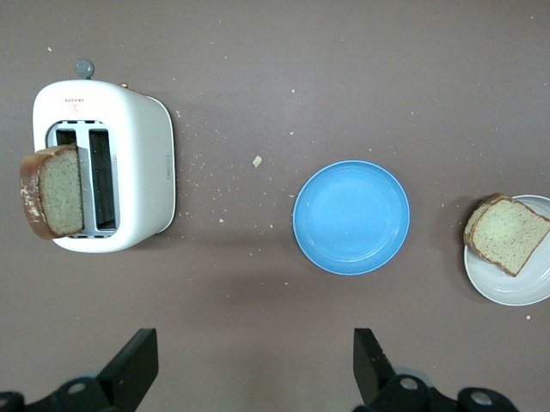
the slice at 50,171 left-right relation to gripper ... Left
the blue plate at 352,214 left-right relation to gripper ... Right
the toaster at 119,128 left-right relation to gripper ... Left
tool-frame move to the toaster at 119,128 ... 18.7 cm left, 14.1 cm up and 25.9 cm forward
